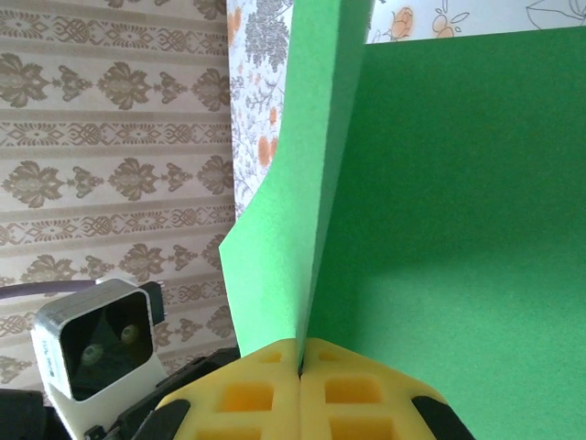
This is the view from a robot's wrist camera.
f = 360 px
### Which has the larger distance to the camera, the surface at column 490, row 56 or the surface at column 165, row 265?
I'd go with the surface at column 165, row 265.

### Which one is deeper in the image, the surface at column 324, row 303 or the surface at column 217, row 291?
The surface at column 217, row 291 is farther.

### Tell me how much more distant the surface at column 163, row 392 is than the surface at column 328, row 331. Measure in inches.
Close to 2.9 in.

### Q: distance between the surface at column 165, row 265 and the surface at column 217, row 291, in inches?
They're about 4.3 in apart.

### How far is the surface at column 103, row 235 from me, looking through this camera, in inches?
Around 22.6 in.

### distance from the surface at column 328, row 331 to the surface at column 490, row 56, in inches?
Roughly 4.0 in.

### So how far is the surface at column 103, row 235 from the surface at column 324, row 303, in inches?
22.2 in

